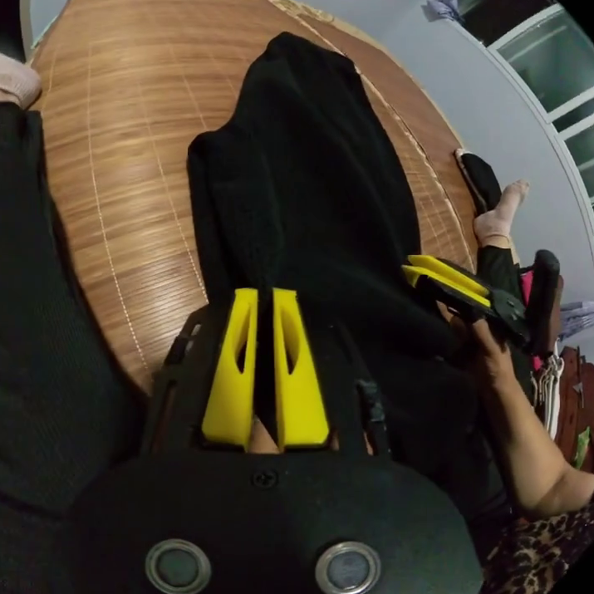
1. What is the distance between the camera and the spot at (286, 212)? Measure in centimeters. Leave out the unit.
29.2
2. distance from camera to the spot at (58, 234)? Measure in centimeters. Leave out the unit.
15.4
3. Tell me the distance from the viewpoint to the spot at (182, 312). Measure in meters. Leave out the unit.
0.213
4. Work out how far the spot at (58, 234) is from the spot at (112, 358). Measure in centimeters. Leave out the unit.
14.5
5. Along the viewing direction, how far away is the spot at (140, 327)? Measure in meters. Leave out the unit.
0.190
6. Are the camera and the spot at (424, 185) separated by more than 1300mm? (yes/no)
No
